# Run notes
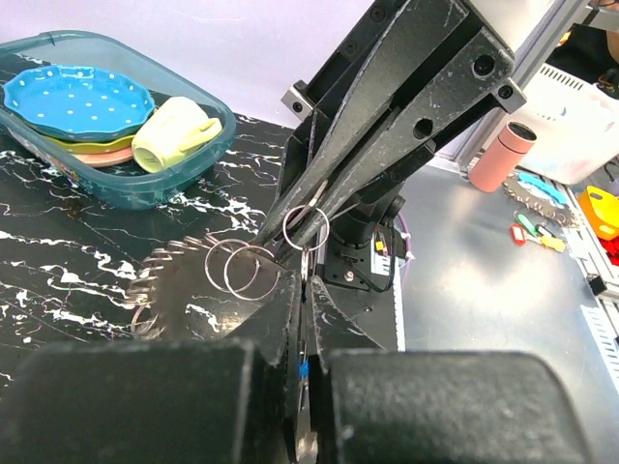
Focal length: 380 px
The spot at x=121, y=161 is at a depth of 56.4 centimeters.
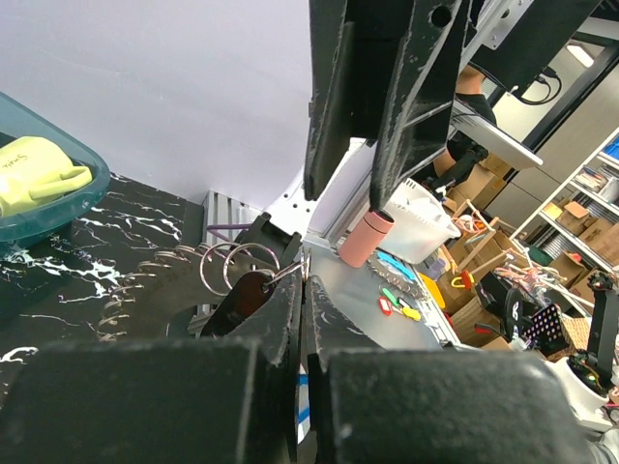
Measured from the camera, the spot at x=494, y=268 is 303.1 centimeters away.
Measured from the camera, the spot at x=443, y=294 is 291.9 centimeters away.
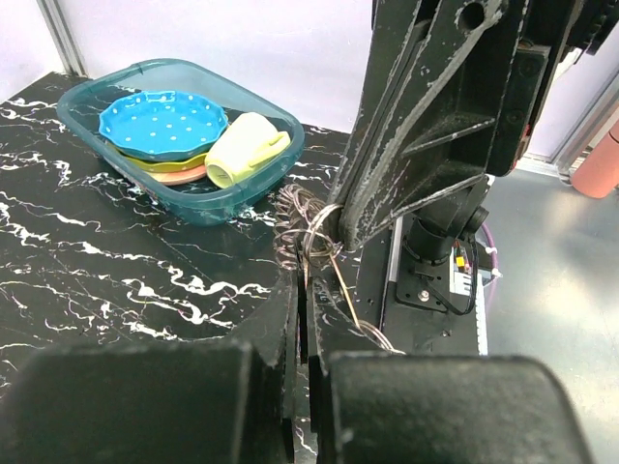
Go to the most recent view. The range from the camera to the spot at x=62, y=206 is 54.4 centimeters.
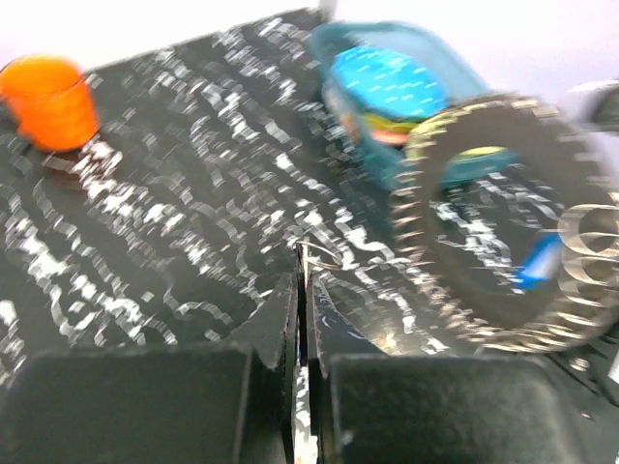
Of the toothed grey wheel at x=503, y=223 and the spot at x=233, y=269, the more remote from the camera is the toothed grey wheel at x=503, y=223.
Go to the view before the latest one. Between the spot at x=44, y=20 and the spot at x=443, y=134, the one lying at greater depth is the spot at x=44, y=20.
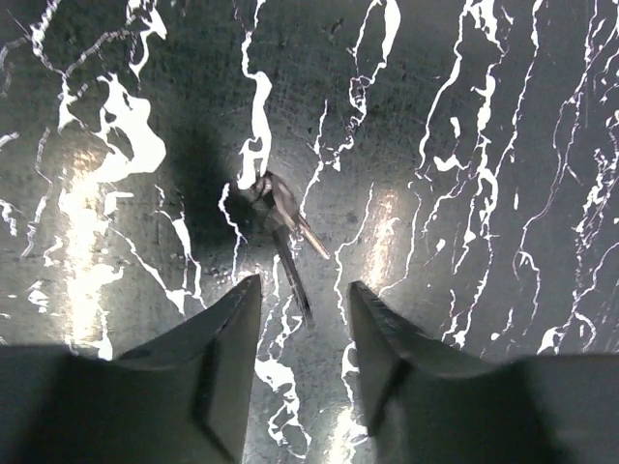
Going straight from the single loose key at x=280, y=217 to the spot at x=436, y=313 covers 12.2 centimeters.
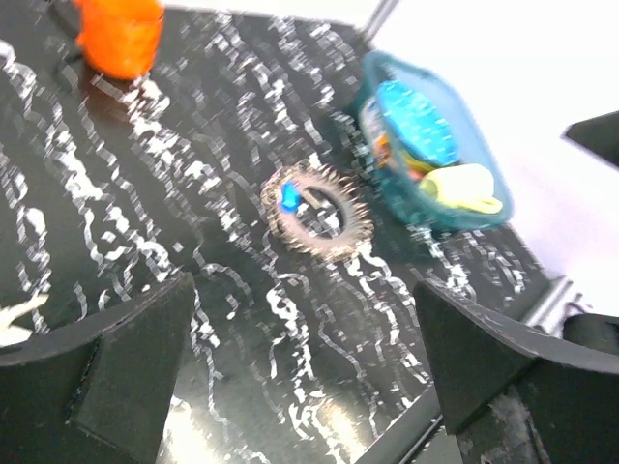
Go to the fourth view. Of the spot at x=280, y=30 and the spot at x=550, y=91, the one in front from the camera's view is the spot at x=550, y=91.
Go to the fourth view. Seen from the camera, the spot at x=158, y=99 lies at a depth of 58.8 centimeters.
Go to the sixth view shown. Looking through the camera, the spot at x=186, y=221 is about 43.3 centimeters away.
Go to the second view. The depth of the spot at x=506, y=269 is 288.1 centimeters.
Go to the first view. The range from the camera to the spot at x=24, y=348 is 38.2 centimeters.
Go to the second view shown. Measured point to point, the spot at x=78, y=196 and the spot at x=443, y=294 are 284.6 centimeters apart.
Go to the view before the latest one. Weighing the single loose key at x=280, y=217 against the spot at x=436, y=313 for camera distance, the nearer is the single loose key at x=280, y=217.
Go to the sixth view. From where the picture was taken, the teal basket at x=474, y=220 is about 57.8 centimeters away.
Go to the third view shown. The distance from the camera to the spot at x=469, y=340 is 46.0 centimeters.
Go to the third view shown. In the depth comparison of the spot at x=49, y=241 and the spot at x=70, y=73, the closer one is the spot at x=49, y=241.
